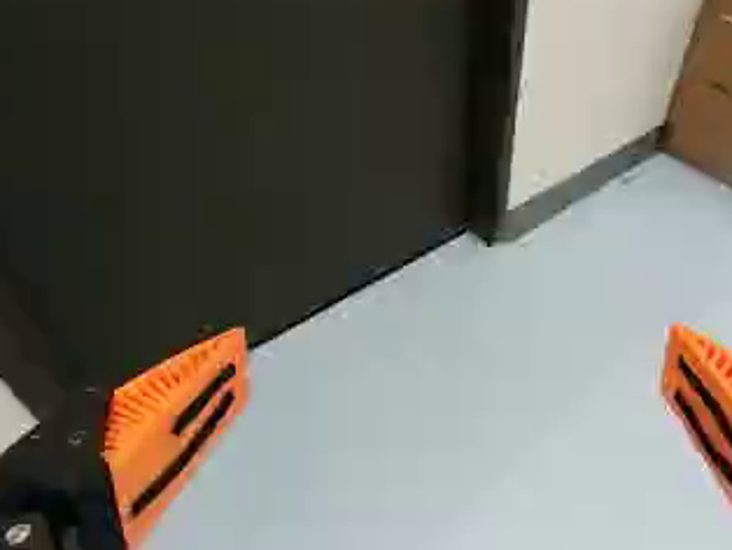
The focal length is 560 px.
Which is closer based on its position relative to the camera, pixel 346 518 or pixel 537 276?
pixel 346 518

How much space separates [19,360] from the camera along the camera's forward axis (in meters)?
0.814

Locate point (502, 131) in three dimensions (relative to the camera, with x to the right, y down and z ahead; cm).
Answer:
(27.2, -28.7, 107.0)

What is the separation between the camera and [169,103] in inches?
30.33

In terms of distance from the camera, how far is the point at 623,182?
1.368 m

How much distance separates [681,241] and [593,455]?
23.70 inches

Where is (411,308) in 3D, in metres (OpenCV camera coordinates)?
(0.094, 0.067, 1.143)

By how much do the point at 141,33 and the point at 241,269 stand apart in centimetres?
41.8

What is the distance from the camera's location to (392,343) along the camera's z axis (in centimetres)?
108.7

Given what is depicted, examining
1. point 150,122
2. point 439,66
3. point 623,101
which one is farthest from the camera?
point 623,101

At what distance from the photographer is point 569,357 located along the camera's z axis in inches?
40.35

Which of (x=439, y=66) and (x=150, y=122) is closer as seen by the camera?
(x=150, y=122)

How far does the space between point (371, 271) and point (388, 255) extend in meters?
0.049

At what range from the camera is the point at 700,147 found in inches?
54.72

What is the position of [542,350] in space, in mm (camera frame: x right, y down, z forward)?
(333, 143, 1042)

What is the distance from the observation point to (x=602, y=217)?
1.282m

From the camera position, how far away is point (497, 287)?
1.157m

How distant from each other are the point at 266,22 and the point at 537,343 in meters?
0.731

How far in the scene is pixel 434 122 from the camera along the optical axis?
1062 millimetres

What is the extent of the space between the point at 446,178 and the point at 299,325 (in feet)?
1.400

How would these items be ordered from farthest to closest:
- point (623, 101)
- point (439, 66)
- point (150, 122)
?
point (623, 101) > point (439, 66) > point (150, 122)

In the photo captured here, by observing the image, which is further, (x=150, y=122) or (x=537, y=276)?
(x=537, y=276)

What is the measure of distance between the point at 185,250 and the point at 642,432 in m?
0.800
